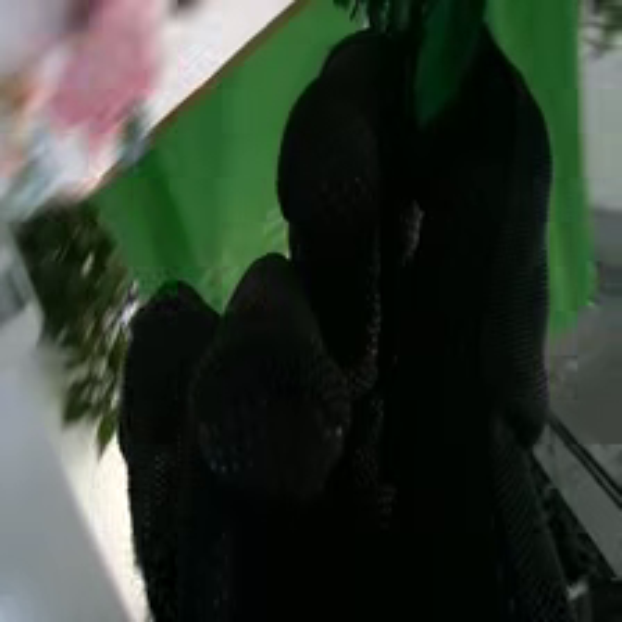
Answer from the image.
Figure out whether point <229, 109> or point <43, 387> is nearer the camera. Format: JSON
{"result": "point <229, 109>"}
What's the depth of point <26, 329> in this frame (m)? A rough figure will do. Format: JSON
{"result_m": 2.1}
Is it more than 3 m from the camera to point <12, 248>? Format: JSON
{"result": false}
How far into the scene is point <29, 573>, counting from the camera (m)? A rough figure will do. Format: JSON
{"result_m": 2.4}
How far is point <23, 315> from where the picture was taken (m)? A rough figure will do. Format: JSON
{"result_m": 2.1}
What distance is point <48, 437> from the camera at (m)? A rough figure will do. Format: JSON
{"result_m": 2.3}
